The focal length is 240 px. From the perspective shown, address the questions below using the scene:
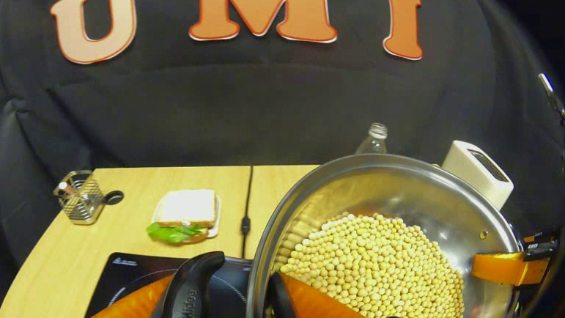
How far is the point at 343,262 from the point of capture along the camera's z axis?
7.12 inches

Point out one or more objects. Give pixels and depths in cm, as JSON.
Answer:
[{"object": "dark induction cooktop", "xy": [121, 275], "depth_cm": 24.4}, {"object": "steel pot", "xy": [414, 194], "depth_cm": 22.8}]

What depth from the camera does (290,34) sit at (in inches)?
18.89

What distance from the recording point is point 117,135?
23.36 inches

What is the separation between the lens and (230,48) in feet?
1.659

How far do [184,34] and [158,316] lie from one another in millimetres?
617

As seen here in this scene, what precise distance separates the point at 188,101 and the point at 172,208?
0.333 m

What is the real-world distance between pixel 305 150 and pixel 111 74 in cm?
61.5

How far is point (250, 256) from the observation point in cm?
37.3

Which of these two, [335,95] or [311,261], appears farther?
[335,95]

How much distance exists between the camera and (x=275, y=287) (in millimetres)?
116

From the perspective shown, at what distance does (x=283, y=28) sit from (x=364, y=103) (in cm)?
30.3

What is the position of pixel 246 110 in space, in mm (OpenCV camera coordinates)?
(-90, -146, 600)

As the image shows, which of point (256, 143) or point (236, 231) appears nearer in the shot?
point (236, 231)

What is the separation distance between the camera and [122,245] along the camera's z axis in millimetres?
345

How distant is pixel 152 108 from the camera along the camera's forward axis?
565 millimetres

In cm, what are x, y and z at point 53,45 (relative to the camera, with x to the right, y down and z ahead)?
(-65.2, -44.0, 37.0)

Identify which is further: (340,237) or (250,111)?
(250,111)
